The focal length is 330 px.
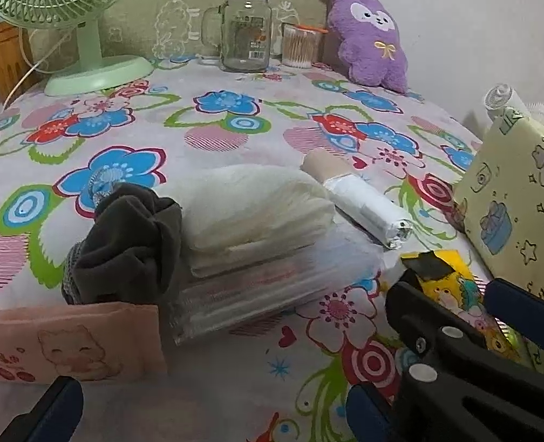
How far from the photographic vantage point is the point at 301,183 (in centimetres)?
15.0

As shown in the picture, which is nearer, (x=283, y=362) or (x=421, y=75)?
(x=283, y=362)

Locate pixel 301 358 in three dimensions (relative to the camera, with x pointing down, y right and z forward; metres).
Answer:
(0.056, 0.014, 0.130)

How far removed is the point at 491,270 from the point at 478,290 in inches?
2.52

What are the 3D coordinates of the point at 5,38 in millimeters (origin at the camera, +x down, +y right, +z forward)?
(-361, -430, 379)

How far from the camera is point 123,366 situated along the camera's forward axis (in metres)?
0.104

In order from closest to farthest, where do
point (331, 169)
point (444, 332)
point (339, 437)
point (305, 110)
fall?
point (444, 332), point (339, 437), point (331, 169), point (305, 110)

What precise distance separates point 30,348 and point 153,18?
60.2 cm

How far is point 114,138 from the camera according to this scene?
269 mm

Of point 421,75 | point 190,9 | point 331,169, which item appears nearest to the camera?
point 331,169

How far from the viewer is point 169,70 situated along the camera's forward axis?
1.539ft

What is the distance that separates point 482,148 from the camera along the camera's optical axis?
0.644ft

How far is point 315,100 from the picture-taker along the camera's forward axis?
39.8 cm

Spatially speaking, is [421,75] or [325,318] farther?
[421,75]

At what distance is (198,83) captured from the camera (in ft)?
1.342

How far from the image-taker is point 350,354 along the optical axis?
5.31 inches

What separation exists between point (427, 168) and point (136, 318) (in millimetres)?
292

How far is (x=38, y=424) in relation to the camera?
5.8 cm

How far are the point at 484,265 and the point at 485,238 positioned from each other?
20 mm

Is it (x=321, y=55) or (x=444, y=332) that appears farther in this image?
(x=321, y=55)

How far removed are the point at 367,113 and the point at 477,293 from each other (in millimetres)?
300

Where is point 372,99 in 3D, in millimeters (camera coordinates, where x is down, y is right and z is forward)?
(-183, 151, 453)

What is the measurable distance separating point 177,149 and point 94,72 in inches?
11.08
